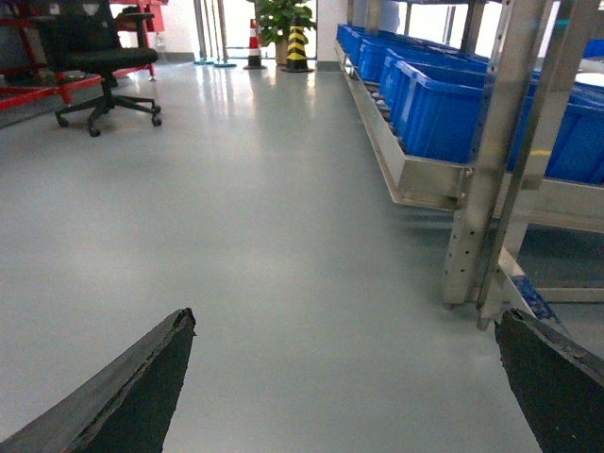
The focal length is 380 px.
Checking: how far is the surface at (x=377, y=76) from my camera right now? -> The z-distance from the camera to the surface at (x=377, y=76) is 161.0 cm.
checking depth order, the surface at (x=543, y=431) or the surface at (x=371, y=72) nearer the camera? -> Between the surface at (x=543, y=431) and the surface at (x=371, y=72), the lens is nearest to the surface at (x=543, y=431).
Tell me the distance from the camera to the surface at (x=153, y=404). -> Along the camera's viewing axis, the surface at (x=153, y=404) is 7.9 cm out.
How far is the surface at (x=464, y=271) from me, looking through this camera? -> From where the picture was taken, the surface at (x=464, y=271) is about 86.3 cm away.
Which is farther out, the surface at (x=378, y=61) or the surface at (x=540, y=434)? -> Of the two, the surface at (x=378, y=61) and the surface at (x=540, y=434), the farther is the surface at (x=378, y=61).
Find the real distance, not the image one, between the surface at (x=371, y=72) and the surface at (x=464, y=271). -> Taking depth into account, the surface at (x=371, y=72) and the surface at (x=464, y=271) are 108.2 cm apart.
